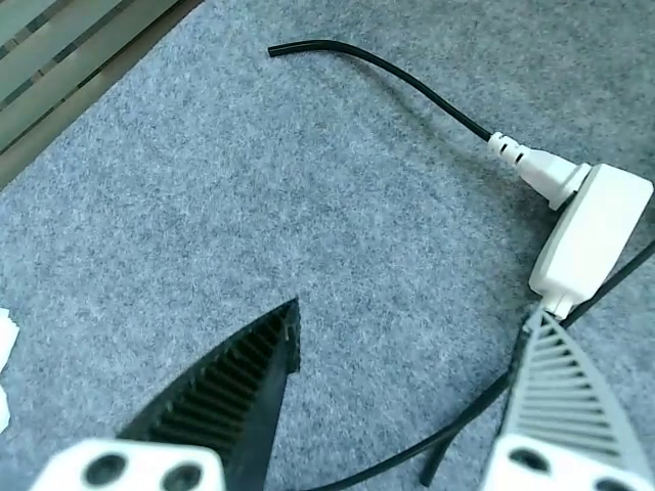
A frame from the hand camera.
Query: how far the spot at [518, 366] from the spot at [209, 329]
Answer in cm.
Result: 13.8 cm
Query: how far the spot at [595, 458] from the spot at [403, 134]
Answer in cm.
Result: 15.8 cm
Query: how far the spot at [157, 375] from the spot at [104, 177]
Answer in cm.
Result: 10.1 cm
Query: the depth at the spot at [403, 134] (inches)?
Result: 8.2 in
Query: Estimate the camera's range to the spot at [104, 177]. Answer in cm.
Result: 22.8 cm
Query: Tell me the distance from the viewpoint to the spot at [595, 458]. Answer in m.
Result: 0.073 m
